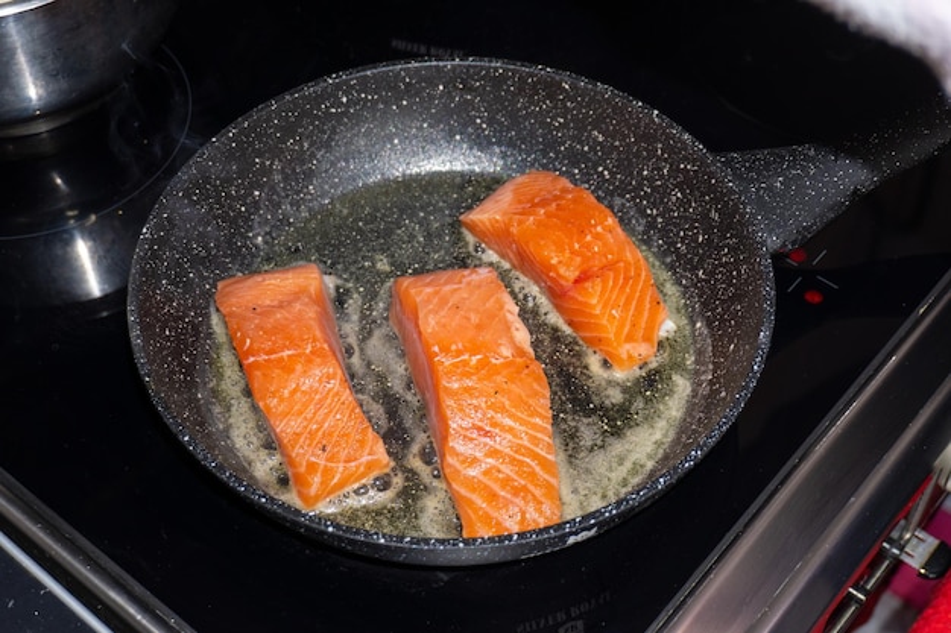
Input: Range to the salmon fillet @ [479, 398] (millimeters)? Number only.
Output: 749
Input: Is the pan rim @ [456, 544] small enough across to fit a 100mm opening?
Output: no
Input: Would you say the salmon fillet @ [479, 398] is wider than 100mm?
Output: no
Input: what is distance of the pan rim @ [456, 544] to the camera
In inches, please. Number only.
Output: 26.5
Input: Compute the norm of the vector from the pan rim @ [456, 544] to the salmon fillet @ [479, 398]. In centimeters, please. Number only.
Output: 9.3
